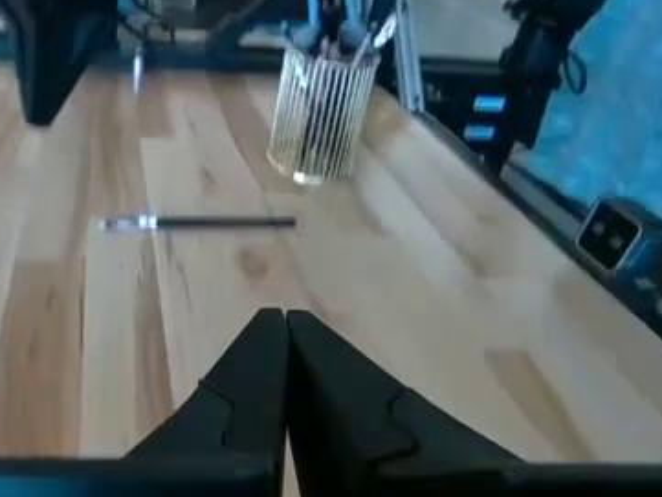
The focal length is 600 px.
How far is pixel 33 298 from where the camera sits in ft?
1.060

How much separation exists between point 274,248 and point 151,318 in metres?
0.113

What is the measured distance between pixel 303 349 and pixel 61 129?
0.501 metres

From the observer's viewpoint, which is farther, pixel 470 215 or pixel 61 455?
pixel 470 215

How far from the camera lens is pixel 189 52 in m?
0.697

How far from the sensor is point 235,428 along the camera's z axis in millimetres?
62

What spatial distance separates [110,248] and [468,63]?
631 mm

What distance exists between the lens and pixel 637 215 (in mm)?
450

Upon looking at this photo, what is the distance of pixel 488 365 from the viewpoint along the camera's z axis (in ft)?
1.182

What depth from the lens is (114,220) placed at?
0.405m

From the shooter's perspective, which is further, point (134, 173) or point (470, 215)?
point (470, 215)

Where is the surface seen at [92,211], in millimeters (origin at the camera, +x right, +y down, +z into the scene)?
(-172, -26, 409)

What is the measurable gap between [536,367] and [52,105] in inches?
12.34

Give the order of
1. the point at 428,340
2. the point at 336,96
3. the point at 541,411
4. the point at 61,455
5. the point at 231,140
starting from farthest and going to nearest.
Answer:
the point at 231,140 > the point at 336,96 > the point at 428,340 > the point at 541,411 > the point at 61,455

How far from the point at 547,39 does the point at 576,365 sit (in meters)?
0.611

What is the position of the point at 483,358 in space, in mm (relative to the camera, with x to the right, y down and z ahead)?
(87, 64, 364)

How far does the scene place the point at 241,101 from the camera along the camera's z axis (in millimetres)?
645

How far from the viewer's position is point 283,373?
0.257 feet

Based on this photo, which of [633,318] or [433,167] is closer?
[633,318]

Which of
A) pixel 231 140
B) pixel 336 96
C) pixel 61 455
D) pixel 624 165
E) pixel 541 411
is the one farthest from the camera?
pixel 624 165

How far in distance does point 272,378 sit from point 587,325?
382 mm

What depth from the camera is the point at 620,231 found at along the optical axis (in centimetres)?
45.1

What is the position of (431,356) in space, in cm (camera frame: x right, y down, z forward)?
(5.6, 6.2, 35.6)
